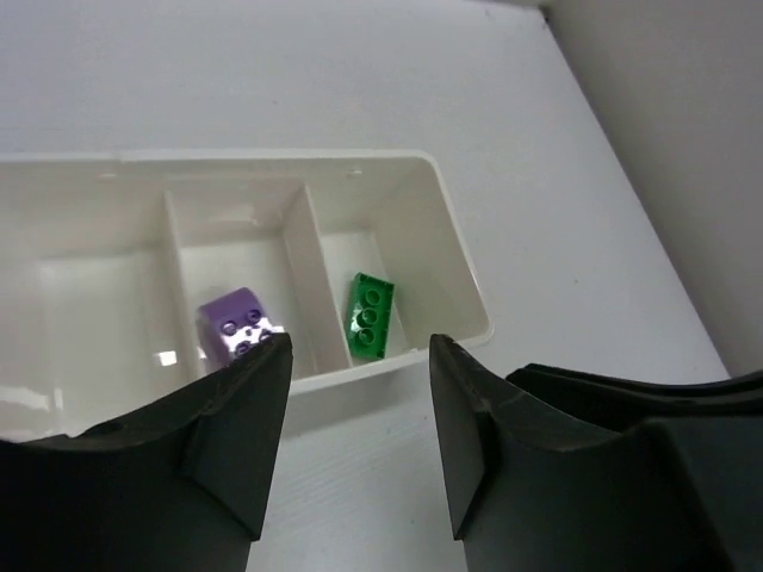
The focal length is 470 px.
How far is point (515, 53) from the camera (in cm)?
59.6
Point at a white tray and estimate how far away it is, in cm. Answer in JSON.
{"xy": [121, 241], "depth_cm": 30.2}
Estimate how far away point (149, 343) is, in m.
0.297
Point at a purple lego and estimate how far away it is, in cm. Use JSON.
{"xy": [231, 324], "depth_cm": 28.1}
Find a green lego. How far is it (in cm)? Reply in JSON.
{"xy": [370, 309], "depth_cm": 35.3}
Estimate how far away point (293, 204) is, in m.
0.328
